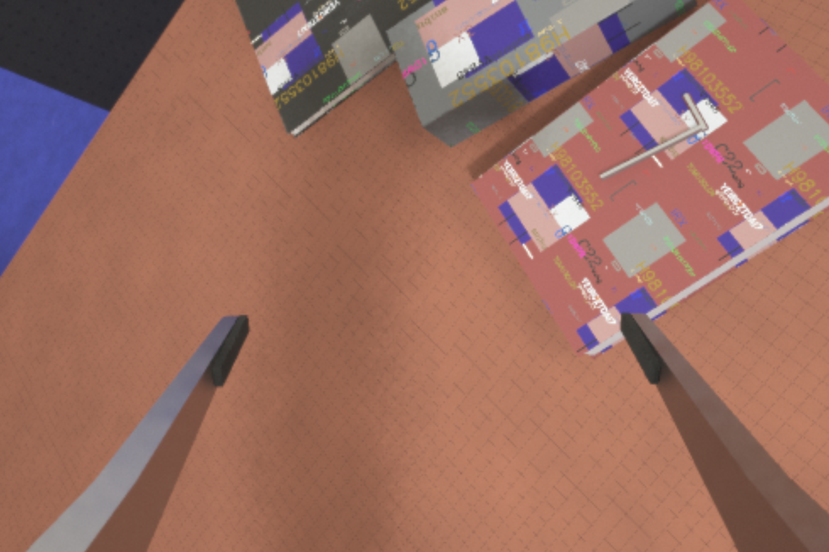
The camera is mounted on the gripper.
the box at (542, 12) offset from fingertips - 3 in to the right; 2 in up; 11 in forward
TCP correction for the spot at pixel (794, 322) - 7 in to the right; 3 in down
measured fingertip distance to the hex key - 9 in
tip-to-spot at pixel (389, 496) offset - 1 in to the left; 9 in down; 7 in forward
